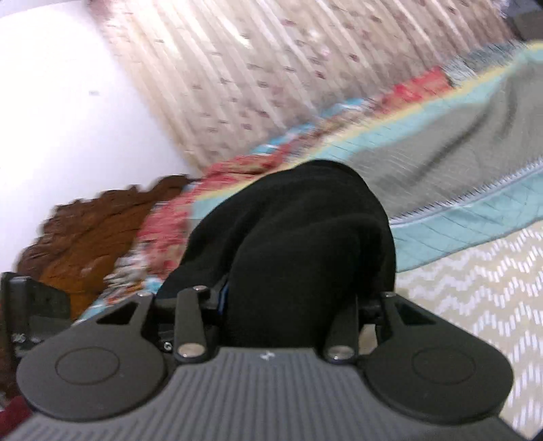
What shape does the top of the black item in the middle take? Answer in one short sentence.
It forms a rounded, dome-like bulge.
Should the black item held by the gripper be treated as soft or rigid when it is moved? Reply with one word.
Soft
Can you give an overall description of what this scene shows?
A bunched-up piece of black fabric is held up in front of the camera, with dark gripper parts along the bottom edge. Behind it is a blurry, striped, multicoloured cloth with a patterned design, and a plain pale area fills the upper left.
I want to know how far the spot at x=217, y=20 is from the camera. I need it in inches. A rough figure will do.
40 in
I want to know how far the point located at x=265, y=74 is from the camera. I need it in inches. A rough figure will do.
44 in
